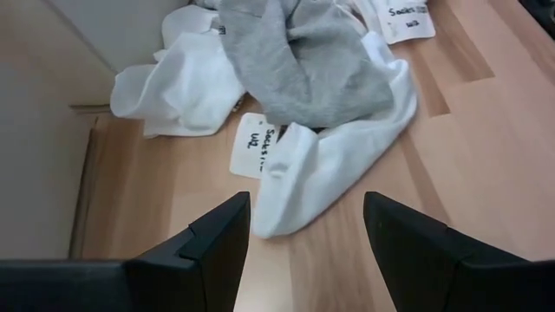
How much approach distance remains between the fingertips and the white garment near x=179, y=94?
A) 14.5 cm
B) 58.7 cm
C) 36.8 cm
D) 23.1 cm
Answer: A)
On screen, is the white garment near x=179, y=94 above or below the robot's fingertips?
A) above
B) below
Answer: A)
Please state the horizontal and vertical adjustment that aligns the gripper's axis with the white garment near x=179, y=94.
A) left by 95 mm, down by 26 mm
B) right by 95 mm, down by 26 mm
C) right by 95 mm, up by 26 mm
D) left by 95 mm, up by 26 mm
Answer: D)
